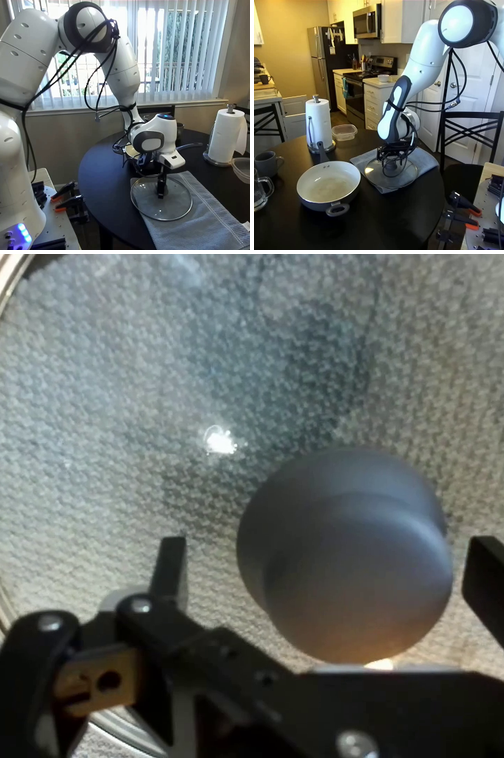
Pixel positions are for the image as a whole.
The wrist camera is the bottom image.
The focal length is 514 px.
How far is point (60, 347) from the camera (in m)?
0.166
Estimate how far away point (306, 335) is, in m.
0.165
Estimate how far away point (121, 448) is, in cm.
17.9
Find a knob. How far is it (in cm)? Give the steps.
Position in the image: (358, 570)
Opposite edges: (244, 583), (445, 530)
Span in pixels = sqrt((445 - 244)**2 + (583 - 530)**2) = 208 px
Physical span ~ 6.0 cm
Depth = focal length * physical span / span in pixels = 514 * 6.0 / 208 = 14.8 cm
